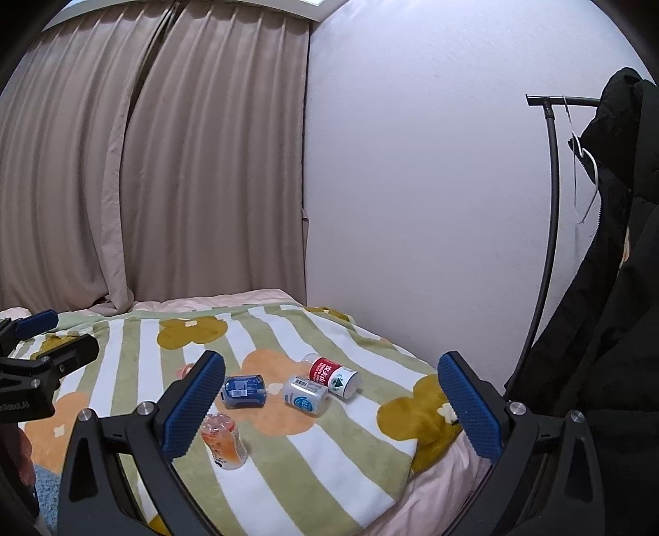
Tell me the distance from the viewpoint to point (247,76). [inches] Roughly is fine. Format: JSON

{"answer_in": 38}

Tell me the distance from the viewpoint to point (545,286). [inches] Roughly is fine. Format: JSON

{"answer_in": 13}

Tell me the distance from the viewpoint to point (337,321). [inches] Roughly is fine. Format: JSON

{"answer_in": 32}

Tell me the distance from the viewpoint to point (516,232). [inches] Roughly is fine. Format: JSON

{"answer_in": 20}

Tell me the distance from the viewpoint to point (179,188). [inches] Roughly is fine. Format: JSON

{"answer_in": 38}

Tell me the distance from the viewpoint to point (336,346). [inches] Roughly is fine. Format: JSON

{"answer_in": 27}

